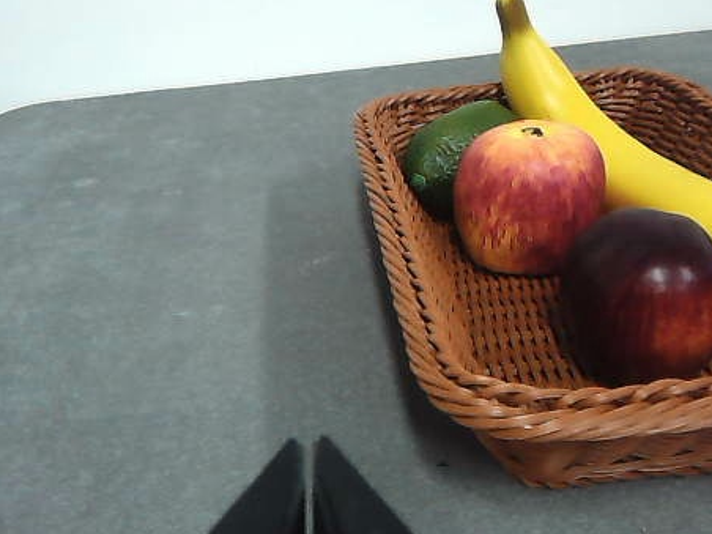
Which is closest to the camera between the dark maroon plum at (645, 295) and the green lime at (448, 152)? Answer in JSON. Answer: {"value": "dark maroon plum"}
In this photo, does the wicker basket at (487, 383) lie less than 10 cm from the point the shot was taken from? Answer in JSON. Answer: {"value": false}
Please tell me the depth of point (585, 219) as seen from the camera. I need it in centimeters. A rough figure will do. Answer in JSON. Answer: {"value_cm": 33}
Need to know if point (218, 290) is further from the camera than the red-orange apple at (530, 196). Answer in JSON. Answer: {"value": true}
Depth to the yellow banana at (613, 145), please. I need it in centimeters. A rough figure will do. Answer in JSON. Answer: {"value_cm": 38}
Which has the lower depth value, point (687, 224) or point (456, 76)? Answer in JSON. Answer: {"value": "point (687, 224)"}
